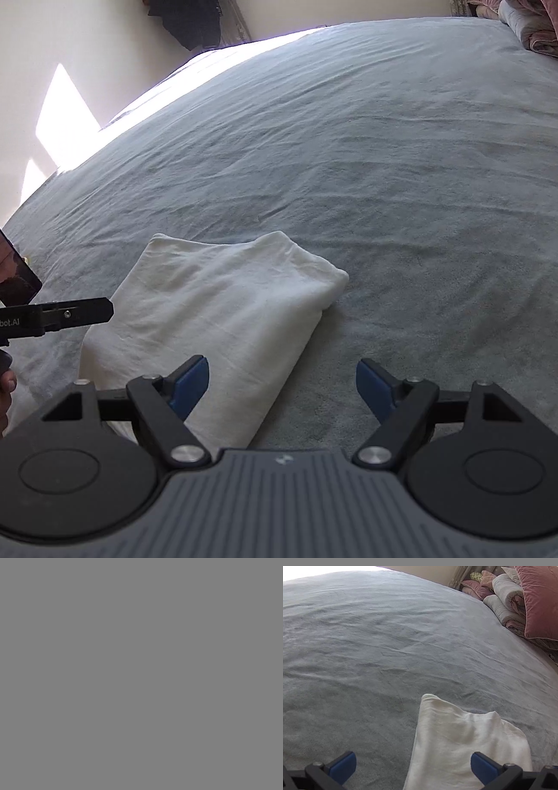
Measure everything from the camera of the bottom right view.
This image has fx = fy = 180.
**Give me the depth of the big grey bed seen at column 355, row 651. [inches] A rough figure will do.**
11

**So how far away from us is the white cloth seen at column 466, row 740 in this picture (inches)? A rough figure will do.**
8

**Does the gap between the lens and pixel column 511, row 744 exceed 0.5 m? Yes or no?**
no

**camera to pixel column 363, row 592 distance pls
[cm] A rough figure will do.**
56

